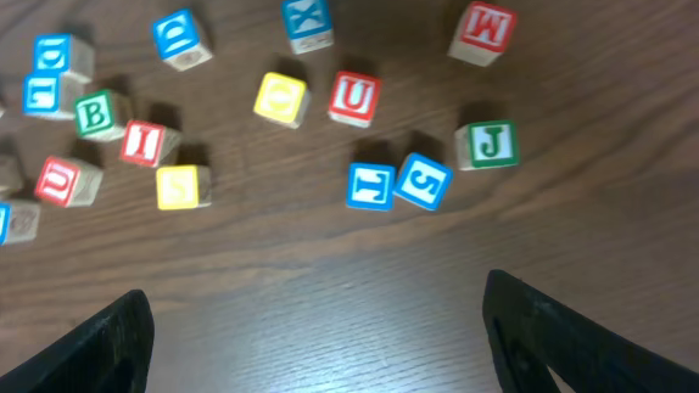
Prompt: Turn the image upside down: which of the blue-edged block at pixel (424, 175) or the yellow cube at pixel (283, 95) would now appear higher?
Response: the blue-edged block

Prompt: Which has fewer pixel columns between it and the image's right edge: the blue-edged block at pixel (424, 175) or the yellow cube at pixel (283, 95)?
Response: the blue-edged block

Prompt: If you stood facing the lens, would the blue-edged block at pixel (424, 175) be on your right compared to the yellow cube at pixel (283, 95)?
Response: no

